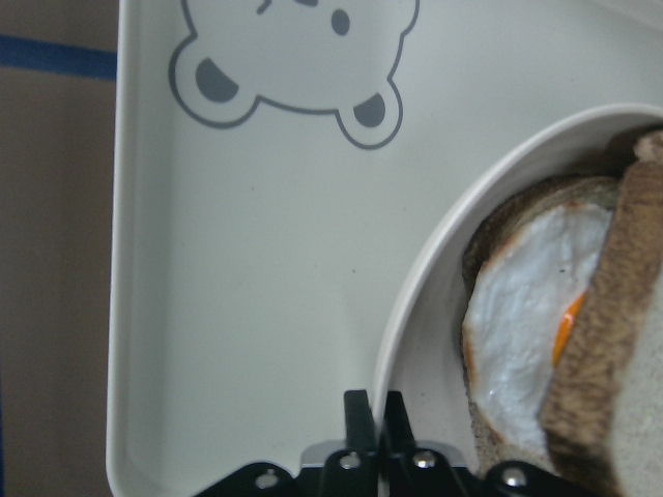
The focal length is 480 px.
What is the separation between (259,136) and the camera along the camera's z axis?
0.199m

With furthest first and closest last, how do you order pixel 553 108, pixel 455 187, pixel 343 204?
pixel 553 108, pixel 455 187, pixel 343 204

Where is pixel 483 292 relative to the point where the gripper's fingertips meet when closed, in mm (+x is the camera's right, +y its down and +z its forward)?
(41, -42, 13)

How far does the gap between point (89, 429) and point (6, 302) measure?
55 mm

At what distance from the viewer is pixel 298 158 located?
20.7 centimetres

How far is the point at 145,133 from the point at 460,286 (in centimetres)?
13.5

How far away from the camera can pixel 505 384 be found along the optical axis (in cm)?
17.4

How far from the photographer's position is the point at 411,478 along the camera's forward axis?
10.6 cm

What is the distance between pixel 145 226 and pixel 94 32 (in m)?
0.071

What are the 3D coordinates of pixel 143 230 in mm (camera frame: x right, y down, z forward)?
(-72, -8, 181)

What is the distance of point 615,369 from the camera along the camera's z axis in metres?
0.151

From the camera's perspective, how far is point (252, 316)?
204 millimetres

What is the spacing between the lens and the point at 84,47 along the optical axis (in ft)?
0.557

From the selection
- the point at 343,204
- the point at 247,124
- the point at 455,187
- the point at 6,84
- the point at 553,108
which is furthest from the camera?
the point at 553,108

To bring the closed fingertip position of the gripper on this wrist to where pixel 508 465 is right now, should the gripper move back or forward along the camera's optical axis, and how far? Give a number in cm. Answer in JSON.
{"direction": "back", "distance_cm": 5.3}

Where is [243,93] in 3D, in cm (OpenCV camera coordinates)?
(-3.6, -6.3, 19.4)

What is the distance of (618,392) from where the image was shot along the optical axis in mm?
149

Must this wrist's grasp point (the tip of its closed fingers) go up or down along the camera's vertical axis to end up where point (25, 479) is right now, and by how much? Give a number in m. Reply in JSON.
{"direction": "down", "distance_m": 0.025}

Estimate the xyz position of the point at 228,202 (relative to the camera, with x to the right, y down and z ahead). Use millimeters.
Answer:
(-43, -20, 195)

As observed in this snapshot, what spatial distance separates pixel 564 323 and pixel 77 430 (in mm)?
185

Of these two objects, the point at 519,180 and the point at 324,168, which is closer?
the point at 519,180

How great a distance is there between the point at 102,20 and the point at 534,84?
21.5 cm

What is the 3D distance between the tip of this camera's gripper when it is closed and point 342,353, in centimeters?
6.6

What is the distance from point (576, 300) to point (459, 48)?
13.8 centimetres

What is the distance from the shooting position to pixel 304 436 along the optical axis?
219 millimetres

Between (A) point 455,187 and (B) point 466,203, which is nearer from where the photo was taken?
(B) point 466,203

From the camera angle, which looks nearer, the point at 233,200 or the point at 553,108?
the point at 233,200
